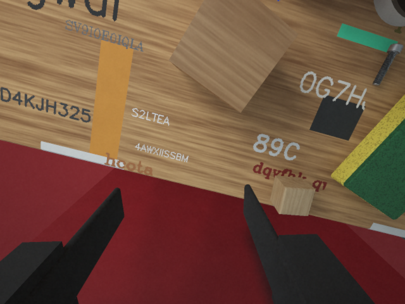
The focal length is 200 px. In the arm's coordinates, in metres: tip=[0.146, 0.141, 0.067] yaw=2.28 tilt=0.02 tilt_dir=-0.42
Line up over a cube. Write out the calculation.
Cube: at (232, 48)
Going straight down, the gripper lands at: (191, 156)
Error right in the image: about 0.032 m
Error up in the image: about 0.090 m
Image right, in the arm's axes = (cos(yaw), sin(yaw)) = (cos(2.28), sin(2.28)) = (-0.651, 0.759)
Image up, in the arm's axes = (-sin(yaw), cos(yaw)) = (-0.759, -0.651)
Move = error right * image right + error up * image up = 0.032 * (-0.651, 0.759) + 0.090 * (-0.759, -0.651) = (-0.089, -0.034) m
Target = tip + move = (0.146, 0.141) + (-0.089, -0.034) = (0.057, 0.107) m
Distance to move = sqrt((-0.089)^2 + (-0.034)^2) = 0.095 m
Lined up to begin with (within 0.02 m)? 0.095 >= 0.02, so no
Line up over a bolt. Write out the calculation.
Bolt: at (387, 62)
Going straight down, the gripper lands at: (191, 156)
Error right in the image: about 0.176 m
Error up in the image: about 0.085 m
Image right, in the arm's axes = (cos(yaw), sin(yaw)) = (cos(2.28), sin(2.28)) = (-0.651, 0.759)
Image up, in the arm's axes = (-sin(yaw), cos(yaw)) = (-0.759, -0.651)
Move = error right * image right + error up * image up = 0.176 * (-0.651, 0.759) + 0.085 * (-0.759, -0.651) = (-0.179, 0.078) m
Target = tip + move = (0.146, 0.141) + (-0.179, 0.078) = (-0.033, 0.219) m
Distance to move = sqrt((-0.179)^2 + 0.078^2) = 0.195 m
Lined up to begin with (within 0.02 m)? 0.195 >= 0.02, so no
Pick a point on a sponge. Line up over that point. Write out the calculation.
Sponge: at (379, 165)
Going straight down, the gripper lands at: (191, 156)
Error right in the image: about 0.173 m
Error up in the image: about -0.002 m
Image right, in the arm's axes = (cos(yaw), sin(yaw)) = (cos(2.28), sin(2.28)) = (-0.651, 0.759)
Image up, in the arm's axes = (-sin(yaw), cos(yaw)) = (-0.759, -0.651)
Move = error right * image right + error up * image up = 0.173 * (-0.651, 0.759) + (-0.002) * (-0.759, -0.651) = (-0.111, 0.133) m
Target = tip + move = (0.146, 0.141) + (-0.111, 0.133) = (0.035, 0.274) m
Distance to move = sqrt((-0.111)^2 + 0.133^2) = 0.173 m
Lined up to begin with (within 0.02 m)? 0.173 >= 0.02, so no
